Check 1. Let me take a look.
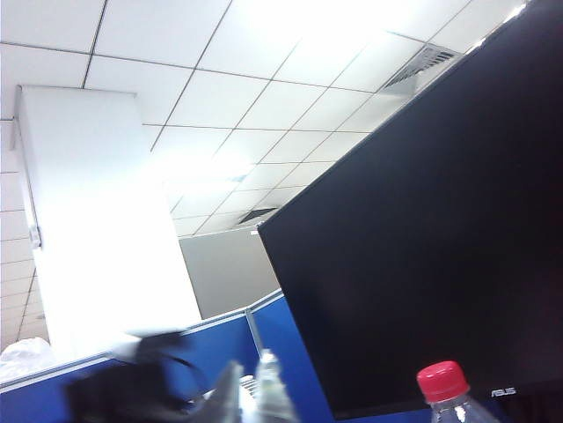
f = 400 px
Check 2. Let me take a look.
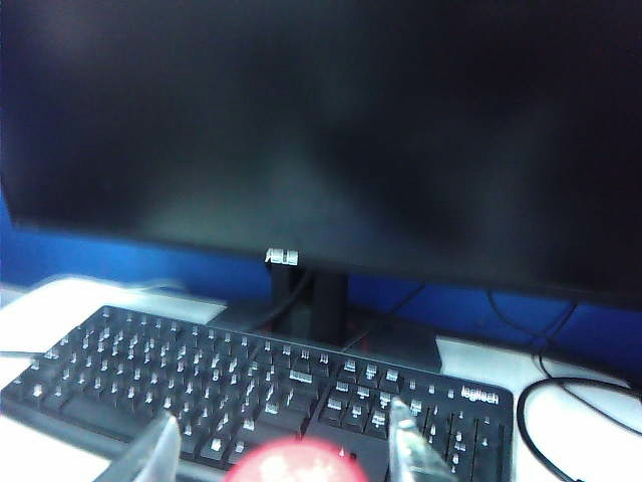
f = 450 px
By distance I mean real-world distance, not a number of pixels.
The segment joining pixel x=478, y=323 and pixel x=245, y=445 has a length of 0.3m.
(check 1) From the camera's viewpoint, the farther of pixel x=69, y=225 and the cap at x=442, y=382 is pixel x=69, y=225.
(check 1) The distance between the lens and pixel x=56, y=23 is 1.9m.
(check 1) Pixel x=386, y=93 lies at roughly 3.6m from the camera.
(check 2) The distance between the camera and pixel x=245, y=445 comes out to 0.4m.
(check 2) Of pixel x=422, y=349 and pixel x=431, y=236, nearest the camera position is pixel x=431, y=236.
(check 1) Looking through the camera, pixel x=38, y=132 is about 2.0m away.
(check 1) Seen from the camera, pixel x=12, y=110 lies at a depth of 2.2m.
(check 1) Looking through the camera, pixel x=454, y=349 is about 0.5m away.
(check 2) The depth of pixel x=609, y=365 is 0.5m.
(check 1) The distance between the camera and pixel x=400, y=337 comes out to 0.6m.
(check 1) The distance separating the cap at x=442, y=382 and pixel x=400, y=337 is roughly 0.3m.
